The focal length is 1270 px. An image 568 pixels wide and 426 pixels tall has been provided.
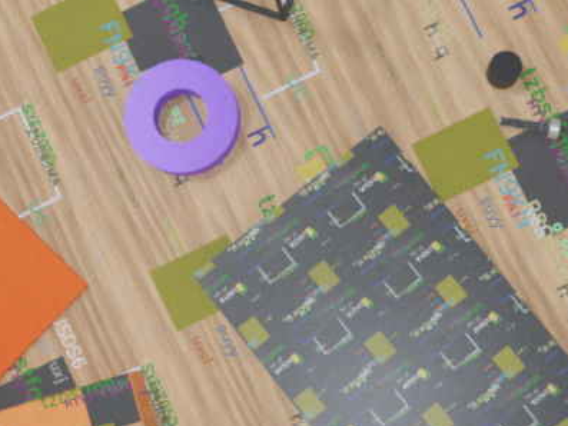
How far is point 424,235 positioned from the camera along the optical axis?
2.377 feet

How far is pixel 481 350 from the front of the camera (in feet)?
2.352

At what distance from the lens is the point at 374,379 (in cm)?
72.0

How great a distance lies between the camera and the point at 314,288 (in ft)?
2.383

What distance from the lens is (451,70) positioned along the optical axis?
741 millimetres

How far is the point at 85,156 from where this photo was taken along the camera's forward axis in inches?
29.60

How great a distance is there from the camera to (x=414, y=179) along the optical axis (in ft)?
2.386

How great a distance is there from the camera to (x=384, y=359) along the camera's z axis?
72.0 cm

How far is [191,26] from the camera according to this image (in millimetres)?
754
